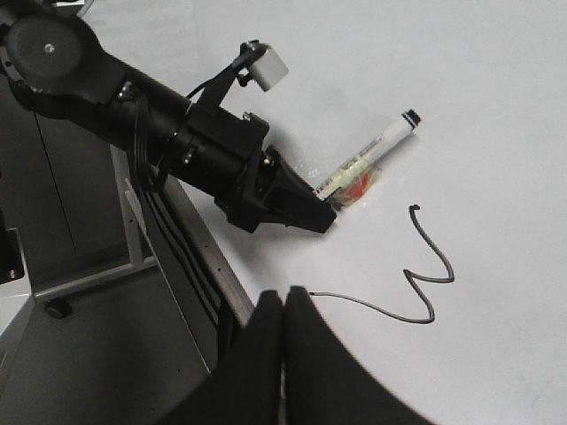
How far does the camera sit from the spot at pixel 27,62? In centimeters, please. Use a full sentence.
The spot at pixel 27,62 has a depth from the camera of 26.2 centimeters.
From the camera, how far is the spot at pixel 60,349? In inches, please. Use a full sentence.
Measured from the camera, the spot at pixel 60,349 is 51.6 inches away.
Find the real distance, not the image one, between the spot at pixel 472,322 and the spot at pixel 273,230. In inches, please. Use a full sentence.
The distance from the spot at pixel 472,322 to the spot at pixel 273,230 is 7.3 inches.
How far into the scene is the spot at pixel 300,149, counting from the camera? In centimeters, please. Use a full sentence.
The camera sees the spot at pixel 300,149 at a depth of 41.2 centimeters.
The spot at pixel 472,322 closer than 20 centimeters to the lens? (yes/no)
No.
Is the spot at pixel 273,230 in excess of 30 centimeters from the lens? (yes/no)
Yes.
